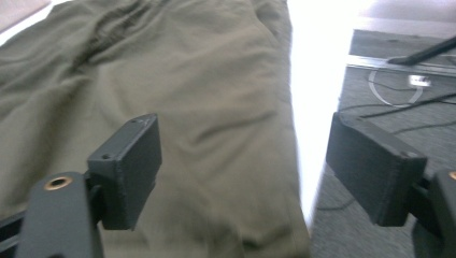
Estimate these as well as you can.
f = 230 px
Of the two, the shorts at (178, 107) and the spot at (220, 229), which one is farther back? the shorts at (178, 107)
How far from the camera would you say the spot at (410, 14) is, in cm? 146.2 cm
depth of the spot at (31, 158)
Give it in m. 0.218 m
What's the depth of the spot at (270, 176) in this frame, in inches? 6.8 in
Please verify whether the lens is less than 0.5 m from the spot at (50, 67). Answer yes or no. yes
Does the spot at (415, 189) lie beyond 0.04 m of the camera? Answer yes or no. yes
